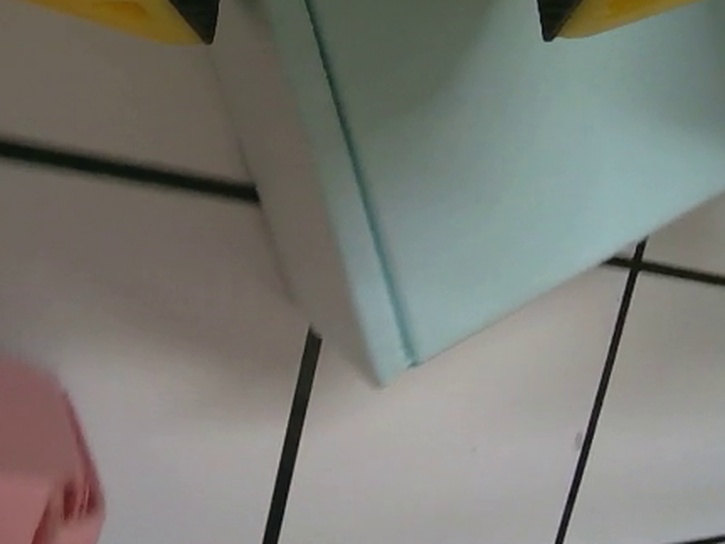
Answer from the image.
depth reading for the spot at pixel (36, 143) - 115 millimeters
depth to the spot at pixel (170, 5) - 77 millimeters
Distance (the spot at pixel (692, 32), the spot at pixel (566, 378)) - 103 millimeters
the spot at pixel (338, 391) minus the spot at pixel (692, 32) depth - 34 millimeters
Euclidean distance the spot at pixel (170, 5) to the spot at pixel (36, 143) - 51 millimeters
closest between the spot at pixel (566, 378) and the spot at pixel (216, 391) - The spot at pixel (216, 391)
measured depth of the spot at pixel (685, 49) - 122 millimeters
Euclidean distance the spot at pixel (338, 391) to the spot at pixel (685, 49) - 103 millimeters
